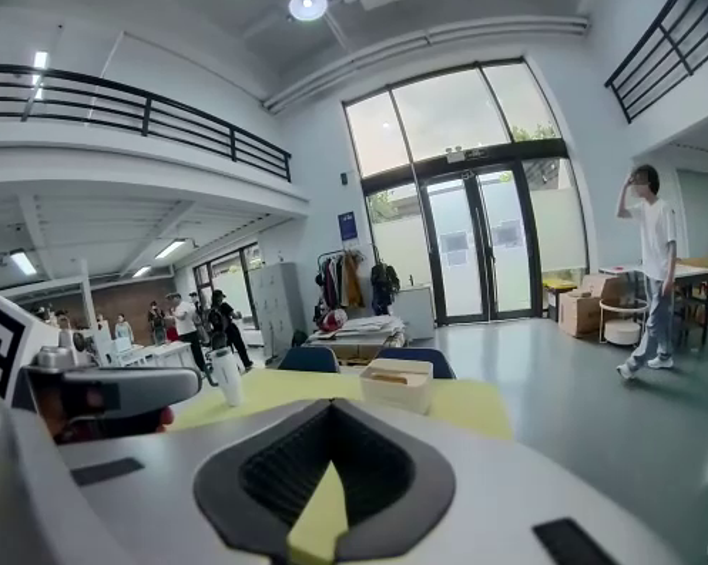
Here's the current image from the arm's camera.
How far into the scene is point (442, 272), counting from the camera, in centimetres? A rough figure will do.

About 342 centimetres

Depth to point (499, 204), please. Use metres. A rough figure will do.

About 2.98 metres

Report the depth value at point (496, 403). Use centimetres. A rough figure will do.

About 55 centimetres

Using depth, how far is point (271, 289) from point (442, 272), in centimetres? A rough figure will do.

About 305 centimetres

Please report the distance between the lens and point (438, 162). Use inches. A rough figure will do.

About 126 inches

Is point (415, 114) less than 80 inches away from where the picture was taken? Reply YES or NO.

NO

